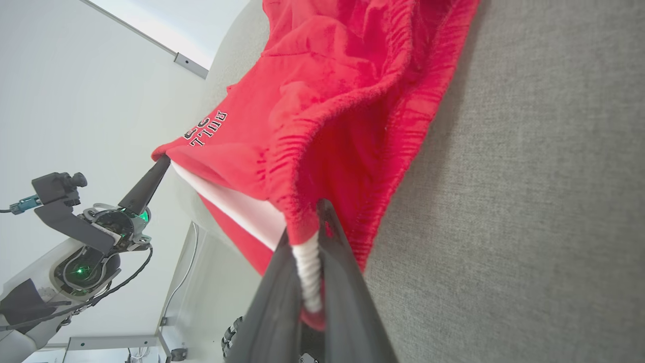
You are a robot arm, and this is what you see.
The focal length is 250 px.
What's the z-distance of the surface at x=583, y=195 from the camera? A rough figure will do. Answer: 9 centimetres.
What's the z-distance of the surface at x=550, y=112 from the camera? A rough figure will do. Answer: 11 centimetres.
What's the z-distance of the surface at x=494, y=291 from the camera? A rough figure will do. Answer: 10 centimetres.
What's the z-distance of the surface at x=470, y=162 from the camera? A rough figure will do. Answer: 12 centimetres.
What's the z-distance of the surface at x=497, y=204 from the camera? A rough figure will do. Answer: 11 centimetres.
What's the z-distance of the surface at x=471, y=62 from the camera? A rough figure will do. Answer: 14 centimetres.
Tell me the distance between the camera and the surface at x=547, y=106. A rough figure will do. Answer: 11 centimetres.
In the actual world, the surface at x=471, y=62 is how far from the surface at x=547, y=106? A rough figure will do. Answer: 5 centimetres.
